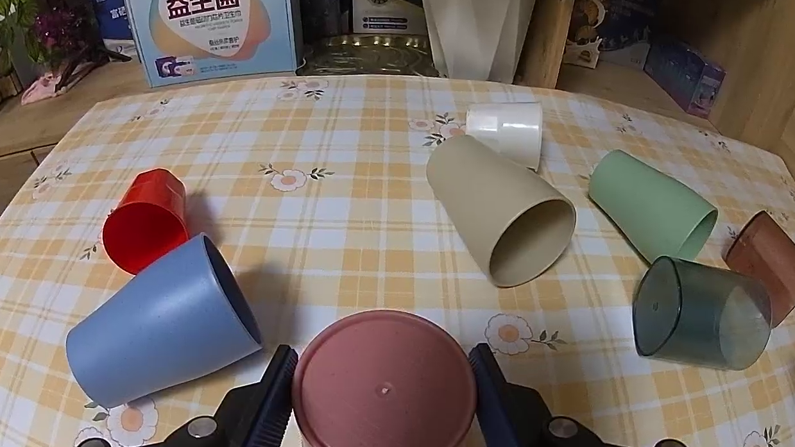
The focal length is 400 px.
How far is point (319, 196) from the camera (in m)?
0.317
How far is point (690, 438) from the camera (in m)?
0.174
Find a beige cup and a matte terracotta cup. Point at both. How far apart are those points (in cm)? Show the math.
Beige cup: at (485, 190), depth ~ 23.6 cm
Matte terracotta cup: at (385, 389), depth ~ 10.6 cm
Offset in the image plane ~ 9.9 cm
Depth offset = 23.6 - 10.6 = 13.0 cm
Straight-line distance = sqrt(offset in the image plane**2 + depth offset**2) = sqrt(9.9**2 + 13.0**2) = 16.3 cm
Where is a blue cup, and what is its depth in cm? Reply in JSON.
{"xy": [178, 322], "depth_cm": 16.9}
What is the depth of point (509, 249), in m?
0.269
